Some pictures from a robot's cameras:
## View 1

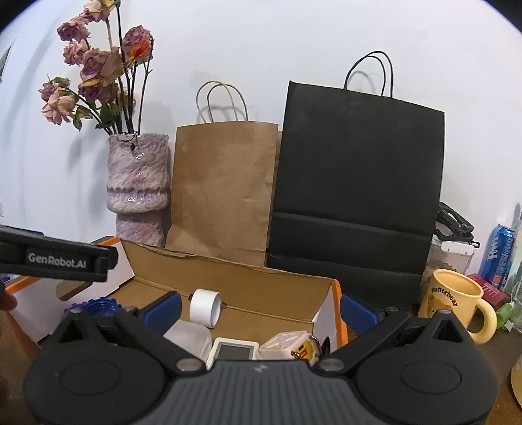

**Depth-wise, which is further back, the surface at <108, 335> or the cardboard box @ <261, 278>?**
The cardboard box @ <261, 278>

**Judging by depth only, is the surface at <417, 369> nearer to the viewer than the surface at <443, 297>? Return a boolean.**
True

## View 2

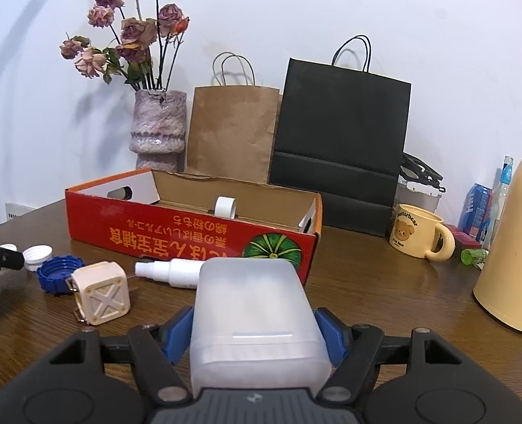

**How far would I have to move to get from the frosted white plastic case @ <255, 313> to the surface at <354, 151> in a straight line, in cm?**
47.6 centimeters

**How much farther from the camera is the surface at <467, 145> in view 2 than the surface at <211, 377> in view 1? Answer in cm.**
50.9 centimeters

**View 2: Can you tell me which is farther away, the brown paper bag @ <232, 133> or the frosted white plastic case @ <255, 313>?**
The brown paper bag

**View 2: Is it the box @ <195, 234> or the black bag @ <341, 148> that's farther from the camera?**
The black bag

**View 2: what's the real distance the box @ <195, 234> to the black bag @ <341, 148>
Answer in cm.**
36.1 centimeters

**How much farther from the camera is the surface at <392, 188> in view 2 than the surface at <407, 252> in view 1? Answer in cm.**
19.2 centimeters

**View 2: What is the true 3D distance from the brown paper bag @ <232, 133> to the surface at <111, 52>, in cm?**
38.5 centimeters

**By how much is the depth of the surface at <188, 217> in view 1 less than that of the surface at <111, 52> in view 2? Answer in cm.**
9.2 centimeters

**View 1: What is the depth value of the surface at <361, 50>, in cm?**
34.3 centimeters

